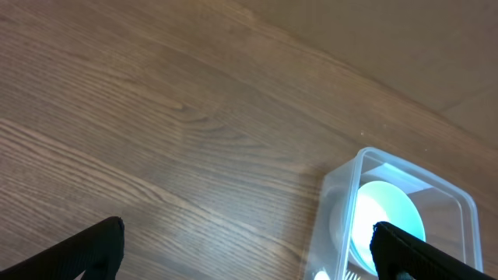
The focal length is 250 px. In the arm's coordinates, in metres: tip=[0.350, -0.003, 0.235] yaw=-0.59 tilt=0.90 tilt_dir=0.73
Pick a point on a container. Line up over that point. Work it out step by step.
Container: at (445, 204)
Going straight down, the gripper lands at: (186, 242)
Offset right in the picture ≈ 0.350 m
Offset up in the picture ≈ 0.054 m
Picture right, in the arm's axes = (cos(yaw), sin(yaw)) = (cos(-0.59), sin(-0.59)) = (0.831, -0.556)
Picture up, in the arm's axes = (-sin(yaw), cos(yaw)) = (0.556, 0.831)
Move = offset right * picture right + offset up * picture up = 0.350 * (0.831, -0.556) + 0.054 * (0.556, 0.831) = (0.321, -0.150) m
Goal = tip + move = (0.350, -0.003) + (0.321, -0.150) = (0.671, -0.153) m
Length of the move = sqrt(0.321^2 + (-0.150)^2) = 0.354 m
Lined up before the move (within 0.02 m)? 0.354 >= 0.02, so no
